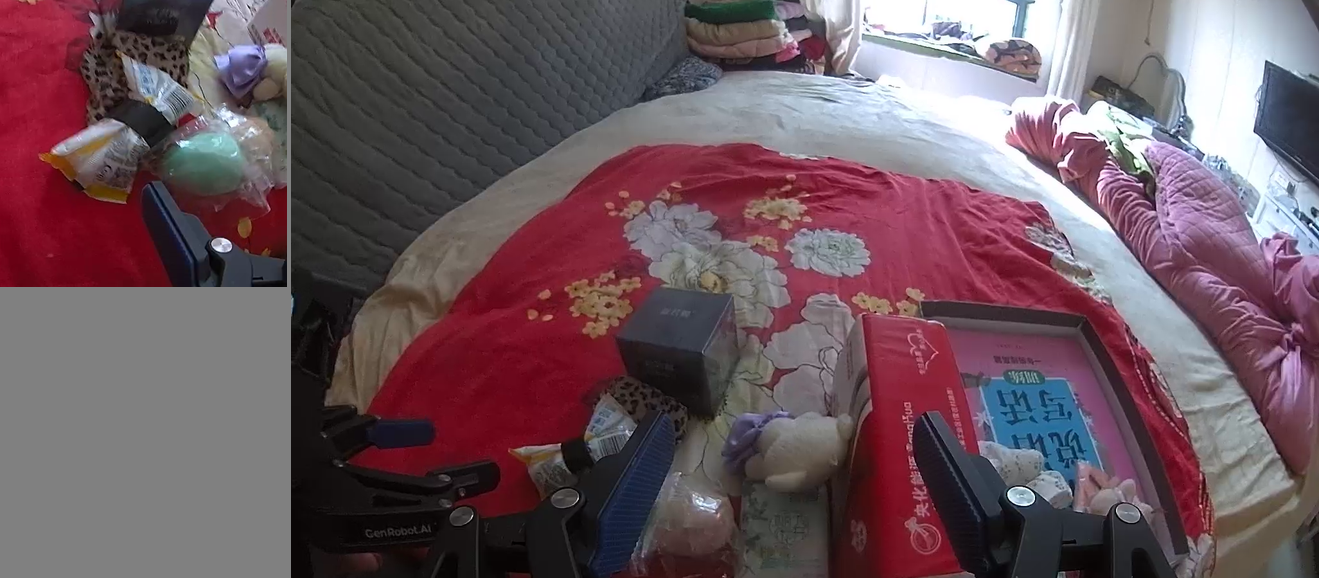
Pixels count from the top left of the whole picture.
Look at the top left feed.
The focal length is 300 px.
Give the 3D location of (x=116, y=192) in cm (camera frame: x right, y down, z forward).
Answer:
(-1.7, 3.2, 19.0)

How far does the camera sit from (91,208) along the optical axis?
0.182 m

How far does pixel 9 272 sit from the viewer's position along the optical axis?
5.90 inches

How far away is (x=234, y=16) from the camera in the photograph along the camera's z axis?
295mm

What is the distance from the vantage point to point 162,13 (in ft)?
0.690

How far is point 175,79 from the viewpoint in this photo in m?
0.221

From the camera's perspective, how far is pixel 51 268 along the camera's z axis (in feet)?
0.528

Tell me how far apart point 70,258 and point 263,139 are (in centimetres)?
15.0

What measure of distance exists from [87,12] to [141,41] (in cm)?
6.7

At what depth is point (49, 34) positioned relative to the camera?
0.702 ft

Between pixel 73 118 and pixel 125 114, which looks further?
pixel 73 118

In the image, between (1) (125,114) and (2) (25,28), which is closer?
(1) (125,114)

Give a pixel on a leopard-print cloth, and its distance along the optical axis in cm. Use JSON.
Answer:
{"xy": [107, 74], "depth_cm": 20.9}

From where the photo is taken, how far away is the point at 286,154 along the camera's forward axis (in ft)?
0.757

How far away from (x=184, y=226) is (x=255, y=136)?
130mm

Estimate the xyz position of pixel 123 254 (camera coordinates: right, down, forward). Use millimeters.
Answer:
(-10, 71, 182)

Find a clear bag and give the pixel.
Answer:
(204,169)

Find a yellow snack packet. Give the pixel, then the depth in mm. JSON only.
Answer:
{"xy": [103, 162], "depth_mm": 170}

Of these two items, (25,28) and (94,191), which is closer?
(94,191)

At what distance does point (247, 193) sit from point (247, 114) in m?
0.090
